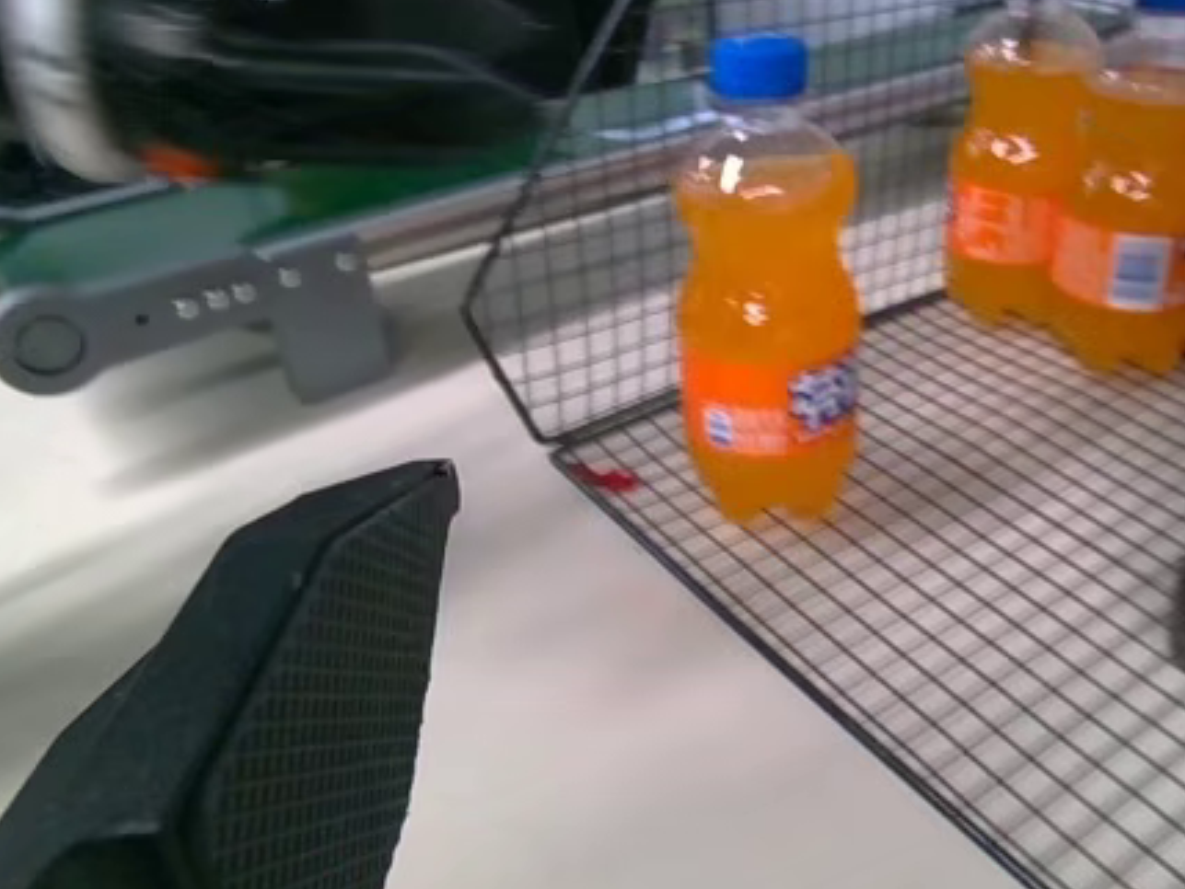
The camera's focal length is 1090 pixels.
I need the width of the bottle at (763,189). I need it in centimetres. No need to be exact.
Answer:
5
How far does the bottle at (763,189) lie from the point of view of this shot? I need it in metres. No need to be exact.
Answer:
0.32
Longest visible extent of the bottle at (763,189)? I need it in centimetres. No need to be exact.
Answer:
15
